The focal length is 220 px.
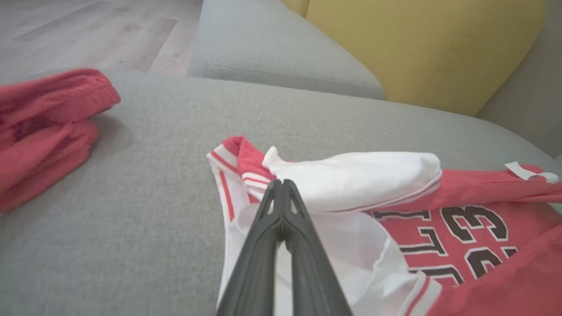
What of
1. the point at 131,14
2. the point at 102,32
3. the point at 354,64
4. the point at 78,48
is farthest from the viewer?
the point at 131,14

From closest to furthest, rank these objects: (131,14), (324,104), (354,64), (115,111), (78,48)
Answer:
1. (115,111)
2. (324,104)
3. (354,64)
4. (78,48)
5. (131,14)

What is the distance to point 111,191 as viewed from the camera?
0.156 m

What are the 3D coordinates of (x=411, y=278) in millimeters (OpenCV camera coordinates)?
(84, 72, 135)

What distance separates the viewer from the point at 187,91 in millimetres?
286

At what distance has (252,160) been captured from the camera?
0.161 meters

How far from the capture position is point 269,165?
0.157 meters

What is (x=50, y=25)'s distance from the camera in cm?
124.4

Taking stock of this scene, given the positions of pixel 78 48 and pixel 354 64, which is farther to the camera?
pixel 78 48

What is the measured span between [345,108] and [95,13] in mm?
2266

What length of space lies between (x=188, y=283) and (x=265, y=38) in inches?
25.62

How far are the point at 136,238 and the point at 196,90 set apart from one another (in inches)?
8.63

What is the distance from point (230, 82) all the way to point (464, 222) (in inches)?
13.76

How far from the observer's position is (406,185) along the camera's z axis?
158 mm

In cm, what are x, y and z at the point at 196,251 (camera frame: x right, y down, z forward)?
(-5.5, 5.5, 14.0)

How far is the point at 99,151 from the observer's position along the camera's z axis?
18.0 cm

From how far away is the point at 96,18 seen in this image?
148.9cm

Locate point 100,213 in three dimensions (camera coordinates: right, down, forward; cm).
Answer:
(-12.4, 3.2, 14.3)

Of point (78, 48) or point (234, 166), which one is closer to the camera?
point (234, 166)

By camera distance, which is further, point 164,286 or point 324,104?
point 324,104

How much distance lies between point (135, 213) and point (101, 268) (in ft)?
0.126

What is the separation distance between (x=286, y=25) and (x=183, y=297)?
924 millimetres

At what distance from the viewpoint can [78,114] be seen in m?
0.162
